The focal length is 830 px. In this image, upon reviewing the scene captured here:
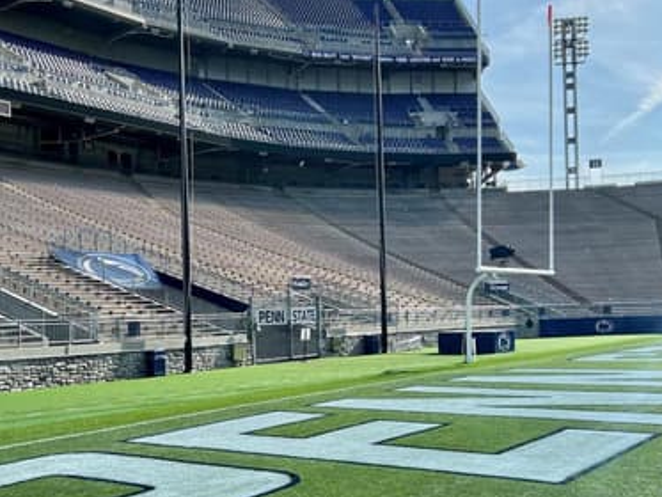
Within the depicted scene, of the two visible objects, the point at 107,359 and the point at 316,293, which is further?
the point at 316,293

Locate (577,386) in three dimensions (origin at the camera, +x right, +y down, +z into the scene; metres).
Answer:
(3.49, 1.95, 11.66)

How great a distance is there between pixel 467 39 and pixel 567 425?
47599 mm

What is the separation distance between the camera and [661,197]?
47.0 metres

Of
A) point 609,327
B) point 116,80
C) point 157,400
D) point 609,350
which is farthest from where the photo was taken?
point 116,80

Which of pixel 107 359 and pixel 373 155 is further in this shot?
pixel 373 155

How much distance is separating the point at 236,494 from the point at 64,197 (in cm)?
2864

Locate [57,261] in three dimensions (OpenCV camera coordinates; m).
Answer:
(-8.02, 0.39, 24.07)

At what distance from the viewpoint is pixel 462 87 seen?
5355 centimetres

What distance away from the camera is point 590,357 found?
18.0 m

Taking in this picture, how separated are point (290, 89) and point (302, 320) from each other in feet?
95.9

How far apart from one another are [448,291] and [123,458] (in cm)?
3079

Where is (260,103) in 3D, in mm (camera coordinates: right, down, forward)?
(-3999, -8072, 46972)

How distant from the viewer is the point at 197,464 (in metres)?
6.22

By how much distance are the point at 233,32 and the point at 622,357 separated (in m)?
33.7

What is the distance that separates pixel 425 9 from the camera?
181 feet

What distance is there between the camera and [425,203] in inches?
1913

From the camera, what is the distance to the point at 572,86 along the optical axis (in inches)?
2189

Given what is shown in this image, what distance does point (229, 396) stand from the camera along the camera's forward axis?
11530 millimetres

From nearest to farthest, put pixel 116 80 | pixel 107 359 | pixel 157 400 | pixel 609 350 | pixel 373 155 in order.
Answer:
pixel 157 400
pixel 107 359
pixel 609 350
pixel 116 80
pixel 373 155

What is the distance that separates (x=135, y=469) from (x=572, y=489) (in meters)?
3.13

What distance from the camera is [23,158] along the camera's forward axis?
34.8 metres

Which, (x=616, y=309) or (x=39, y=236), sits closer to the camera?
(x=39, y=236)
